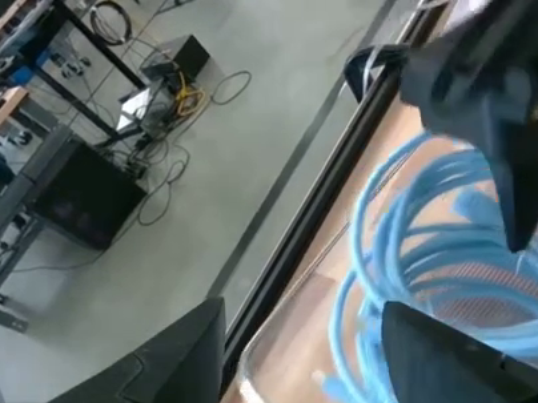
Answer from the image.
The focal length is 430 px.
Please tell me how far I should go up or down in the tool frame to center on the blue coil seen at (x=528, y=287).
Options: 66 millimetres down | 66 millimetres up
66 millimetres down
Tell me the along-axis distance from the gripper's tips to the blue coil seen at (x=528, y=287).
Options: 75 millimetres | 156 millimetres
156 millimetres
